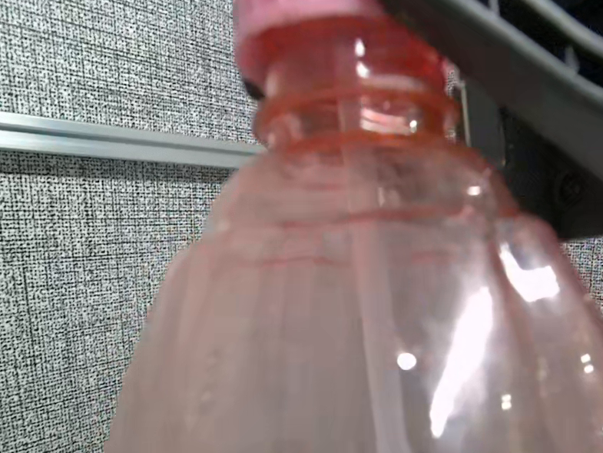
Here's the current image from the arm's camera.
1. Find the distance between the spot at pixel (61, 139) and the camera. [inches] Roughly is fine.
21 in
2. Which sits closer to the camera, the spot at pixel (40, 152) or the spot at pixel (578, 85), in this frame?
The spot at pixel (578, 85)
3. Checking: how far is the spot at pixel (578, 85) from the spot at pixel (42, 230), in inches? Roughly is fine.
22 in
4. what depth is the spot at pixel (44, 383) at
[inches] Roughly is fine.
21 in
